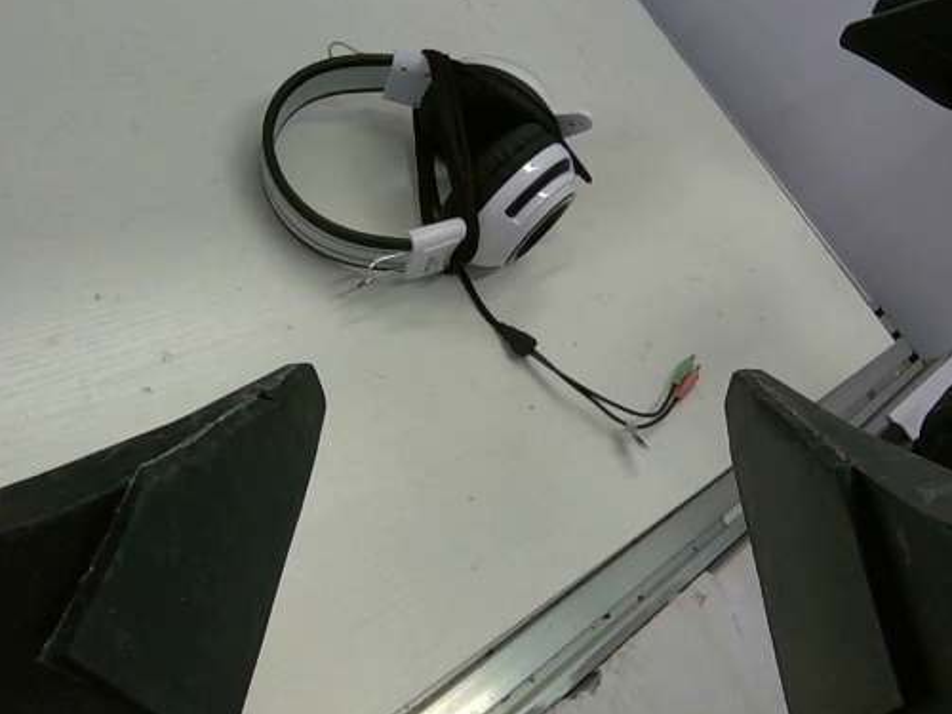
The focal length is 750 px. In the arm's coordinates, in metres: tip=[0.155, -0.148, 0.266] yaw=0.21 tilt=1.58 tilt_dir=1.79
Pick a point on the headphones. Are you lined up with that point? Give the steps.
Headphones: pixel (488, 120)
Where the gripper would land if lowered straight down: (226, 665)
Offset right in the picture ≈ 0.059 m
Offset up in the picture ≈ 0.318 m
Picture right, in the arm's axes = (cos(yaw), sin(yaw)) = (cos(0.21), sin(0.21)) = (0.978, 0.208)
Picture up, in the arm's axes = (-sin(yaw), cos(yaw)) = (-0.208, 0.978)
Move = offset right * picture right + offset up * picture up = 0.059 * (0.978, 0.208) + 0.318 * (-0.208, 0.978) = (-0.008, 0.323) m
Goal = tip + move = (0.155, -0.148) + (-0.008, 0.323) = (0.147, 0.175) m
Distance to move = sqrt((-0.008)^2 + 0.323^2) = 0.323 m
Lined up (within 0.02 m)? 0.323 >= 0.02, so no
